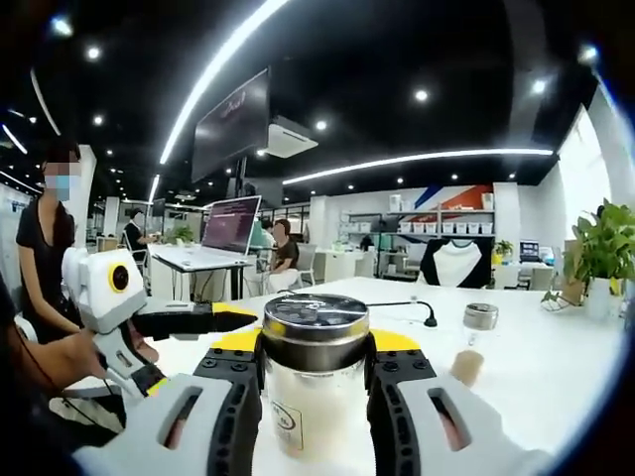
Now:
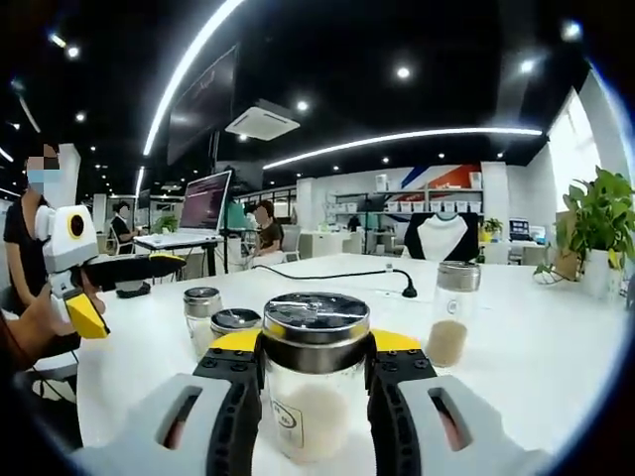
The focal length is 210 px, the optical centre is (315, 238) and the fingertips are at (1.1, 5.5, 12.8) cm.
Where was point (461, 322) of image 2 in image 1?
[479, 352]
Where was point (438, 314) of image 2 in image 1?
[457, 345]
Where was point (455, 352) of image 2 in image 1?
[471, 378]
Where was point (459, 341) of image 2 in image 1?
[476, 368]
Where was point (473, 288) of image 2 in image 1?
[492, 324]
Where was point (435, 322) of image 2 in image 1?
[458, 353]
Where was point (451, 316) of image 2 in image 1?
[470, 347]
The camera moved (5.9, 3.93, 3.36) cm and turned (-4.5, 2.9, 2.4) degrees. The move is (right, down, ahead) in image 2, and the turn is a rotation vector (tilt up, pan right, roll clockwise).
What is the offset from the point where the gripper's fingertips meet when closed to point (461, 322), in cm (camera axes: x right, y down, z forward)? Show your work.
In image 1: (479, 352)
Lens distortion: too large to triangulate
Depth: about 17.7 cm
Right of the camera: about 16.2 cm
Down from the camera: about 9.4 cm
From the fingertips = (right, down, depth) - fingertips = (16.2, 9.4, 17.7) - (1.1, 5.5, 12.8) = (15.1, 3.9, 4.9) cm
Between the fingers? no
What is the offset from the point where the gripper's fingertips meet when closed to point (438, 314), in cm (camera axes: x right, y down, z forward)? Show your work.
In image 1: (457, 345)
Lens distortion: too large to triangulate
Depth: about 20.2 cm
Right of the camera: about 14.2 cm
Down from the camera: about 8.9 cm
From the fingertips = (right, down, depth) - fingertips = (14.2, 8.9, 20.2) - (1.1, 5.5, 12.8) = (13.1, 3.4, 7.4) cm
Between the fingers? no
